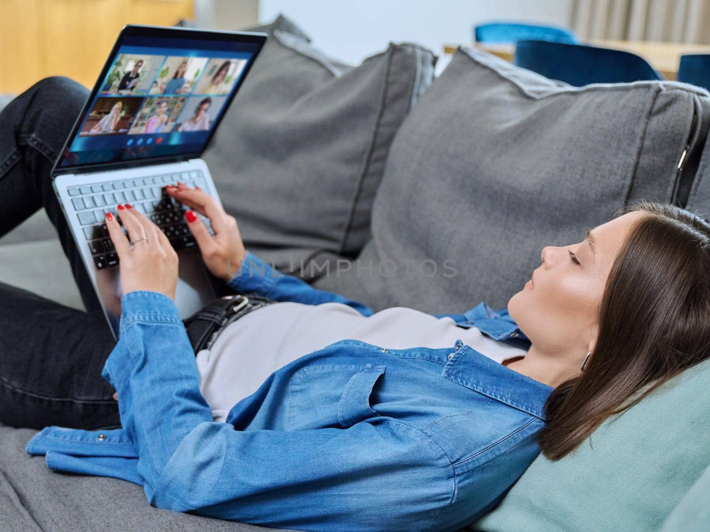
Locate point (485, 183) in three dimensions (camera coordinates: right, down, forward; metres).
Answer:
(0.20, -0.12, 1.11)

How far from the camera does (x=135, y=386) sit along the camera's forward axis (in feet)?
2.77

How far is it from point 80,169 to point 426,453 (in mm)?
711

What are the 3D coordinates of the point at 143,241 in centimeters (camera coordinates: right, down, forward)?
(-29, -3, 100)

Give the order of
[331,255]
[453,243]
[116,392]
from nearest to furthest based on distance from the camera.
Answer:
[116,392]
[453,243]
[331,255]

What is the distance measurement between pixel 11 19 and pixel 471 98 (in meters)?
3.23

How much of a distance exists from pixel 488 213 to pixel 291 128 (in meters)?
0.51

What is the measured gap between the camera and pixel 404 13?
4585 mm

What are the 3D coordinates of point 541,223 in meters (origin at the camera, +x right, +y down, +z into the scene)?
(0.26, -0.06, 1.03)

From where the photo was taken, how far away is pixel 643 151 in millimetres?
951

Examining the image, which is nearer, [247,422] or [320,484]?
[320,484]

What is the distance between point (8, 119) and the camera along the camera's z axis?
1.15m

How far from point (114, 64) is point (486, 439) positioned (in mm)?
695

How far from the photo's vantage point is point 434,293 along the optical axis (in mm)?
1145

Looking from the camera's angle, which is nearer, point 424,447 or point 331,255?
point 424,447

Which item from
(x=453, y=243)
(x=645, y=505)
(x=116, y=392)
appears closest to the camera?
(x=645, y=505)

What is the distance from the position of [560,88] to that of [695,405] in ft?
2.18

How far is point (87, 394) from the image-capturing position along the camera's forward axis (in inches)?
40.3

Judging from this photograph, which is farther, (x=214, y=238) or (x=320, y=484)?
(x=214, y=238)

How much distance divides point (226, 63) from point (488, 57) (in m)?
0.48

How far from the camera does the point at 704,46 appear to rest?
3965 mm

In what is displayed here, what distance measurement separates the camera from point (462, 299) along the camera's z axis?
110cm

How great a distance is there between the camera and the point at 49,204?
1163 millimetres
